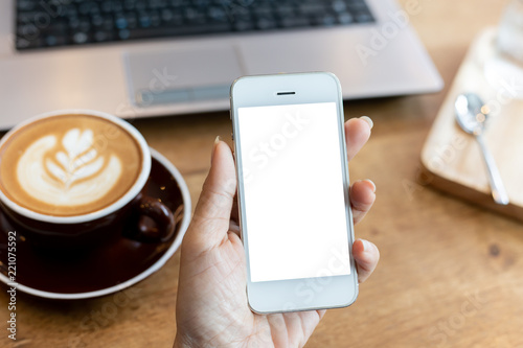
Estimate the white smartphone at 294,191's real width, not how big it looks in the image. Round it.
~3 inches.
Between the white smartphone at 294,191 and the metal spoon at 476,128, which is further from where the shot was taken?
The metal spoon.
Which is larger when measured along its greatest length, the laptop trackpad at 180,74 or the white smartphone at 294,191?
The white smartphone.
